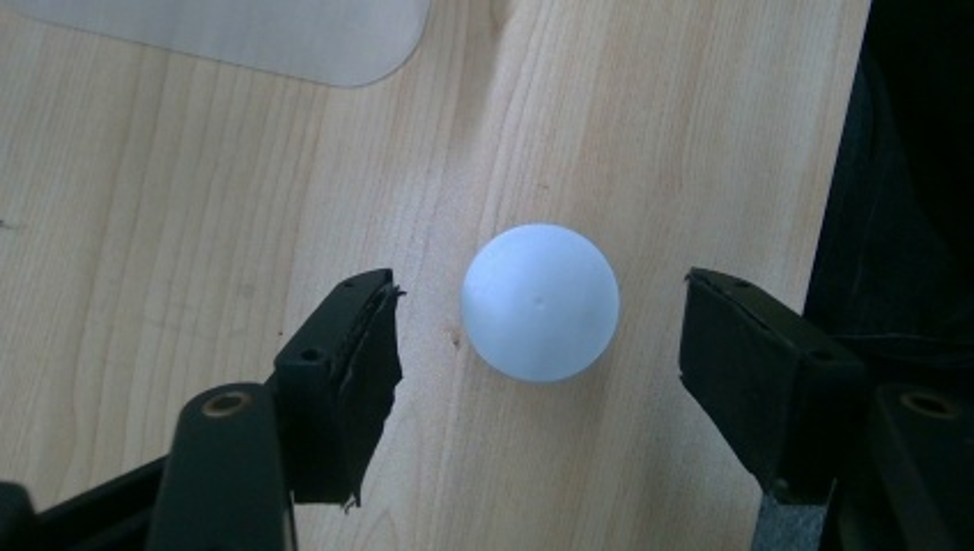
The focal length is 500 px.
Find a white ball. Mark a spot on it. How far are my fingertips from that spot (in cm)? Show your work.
Where the fingertips would meet: at (529, 308), depth ≈ 11.4 cm
White ball: at (538, 301), depth ≈ 12.6 cm
Forward = object depth − fingertip depth = 12.6 − 11.4 = 1.2 cm
Right of the fingertips ≈ 0.3 cm
Down from the fingertips ≈ -0.1 cm
Distance = √(forward² + right² + down²) = √(1.2² + 0.3² + (-0.1)²) = 1.2 cm
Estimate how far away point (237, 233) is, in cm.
18.5
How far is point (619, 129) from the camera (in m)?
0.178
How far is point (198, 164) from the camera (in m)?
0.186
